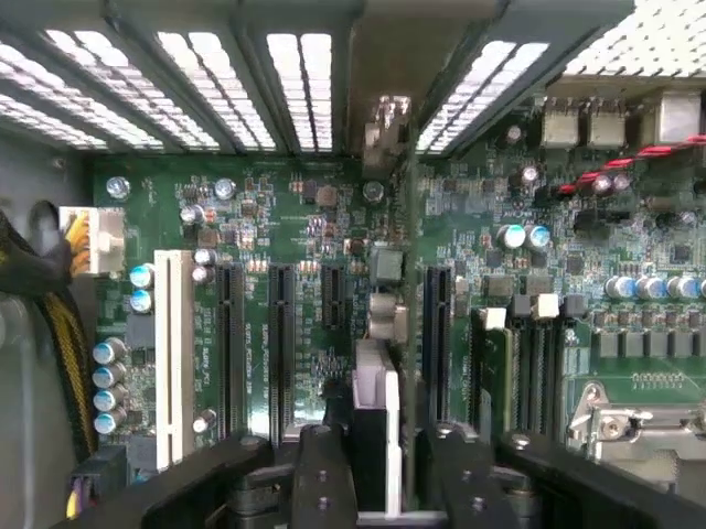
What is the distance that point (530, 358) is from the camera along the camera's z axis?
175 mm

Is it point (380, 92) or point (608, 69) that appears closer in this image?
point (380, 92)

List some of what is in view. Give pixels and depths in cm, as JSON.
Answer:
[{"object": "motherboard", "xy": [276, 208], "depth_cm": 17.1}, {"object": "gpu", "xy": [378, 402], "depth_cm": 11.4}]

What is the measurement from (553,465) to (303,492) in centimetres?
5.4

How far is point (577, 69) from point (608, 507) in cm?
12.3

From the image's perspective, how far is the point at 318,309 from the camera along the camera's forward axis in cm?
17.3

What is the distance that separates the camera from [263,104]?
113mm

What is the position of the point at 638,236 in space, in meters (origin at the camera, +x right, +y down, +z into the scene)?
(0.118, -0.014, 0.177)

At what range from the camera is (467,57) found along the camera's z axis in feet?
0.281

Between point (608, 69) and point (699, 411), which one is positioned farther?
point (699, 411)

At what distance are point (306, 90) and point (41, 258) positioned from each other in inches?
3.35

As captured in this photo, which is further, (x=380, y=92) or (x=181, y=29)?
(x=380, y=92)

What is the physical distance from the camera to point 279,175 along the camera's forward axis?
0.561 ft

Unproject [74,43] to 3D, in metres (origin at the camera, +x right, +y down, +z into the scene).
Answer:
(-0.051, -0.042, 0.080)

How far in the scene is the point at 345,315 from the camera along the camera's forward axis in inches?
6.84

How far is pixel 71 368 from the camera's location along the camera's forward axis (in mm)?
159

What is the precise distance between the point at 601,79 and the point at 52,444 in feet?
0.752

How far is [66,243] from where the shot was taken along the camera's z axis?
0.133m
